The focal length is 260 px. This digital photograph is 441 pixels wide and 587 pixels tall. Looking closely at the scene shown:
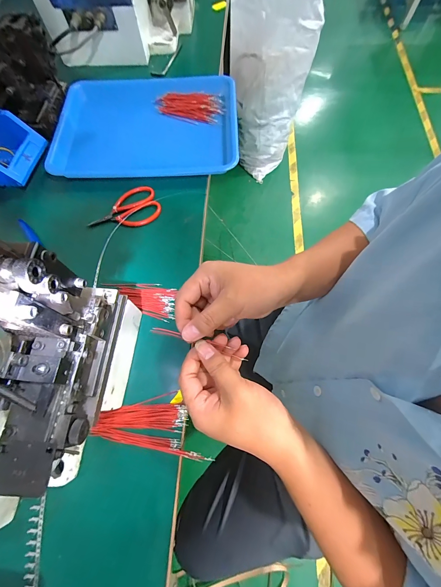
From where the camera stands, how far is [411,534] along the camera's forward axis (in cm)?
19.1

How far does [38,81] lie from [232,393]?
600 mm

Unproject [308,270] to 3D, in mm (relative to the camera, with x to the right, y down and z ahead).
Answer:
(98, -25, 294)

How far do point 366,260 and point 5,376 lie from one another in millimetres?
346

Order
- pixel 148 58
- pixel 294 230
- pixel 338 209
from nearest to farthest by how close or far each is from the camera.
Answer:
1. pixel 148 58
2. pixel 294 230
3. pixel 338 209

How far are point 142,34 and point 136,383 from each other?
27.09 inches

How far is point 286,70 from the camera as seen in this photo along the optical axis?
1010 mm

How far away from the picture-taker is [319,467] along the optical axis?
236 mm

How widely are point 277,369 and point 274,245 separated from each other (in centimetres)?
92.6

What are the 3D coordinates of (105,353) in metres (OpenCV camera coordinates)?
(-0.122, 0.064, 0.280)

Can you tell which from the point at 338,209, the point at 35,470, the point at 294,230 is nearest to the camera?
the point at 35,470

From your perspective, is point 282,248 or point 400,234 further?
point 282,248

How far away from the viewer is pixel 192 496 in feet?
1.66

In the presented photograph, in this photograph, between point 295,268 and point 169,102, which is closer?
point 295,268

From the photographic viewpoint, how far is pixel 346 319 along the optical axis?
0.29m

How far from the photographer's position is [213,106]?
509 mm

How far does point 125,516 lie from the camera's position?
291 mm

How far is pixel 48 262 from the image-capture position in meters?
0.18

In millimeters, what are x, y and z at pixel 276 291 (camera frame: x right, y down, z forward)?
(58, -2, 271)

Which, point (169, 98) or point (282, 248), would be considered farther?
point (282, 248)

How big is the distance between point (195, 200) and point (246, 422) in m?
0.35

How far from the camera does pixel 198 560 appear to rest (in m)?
0.45

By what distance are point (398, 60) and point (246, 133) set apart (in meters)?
1.31
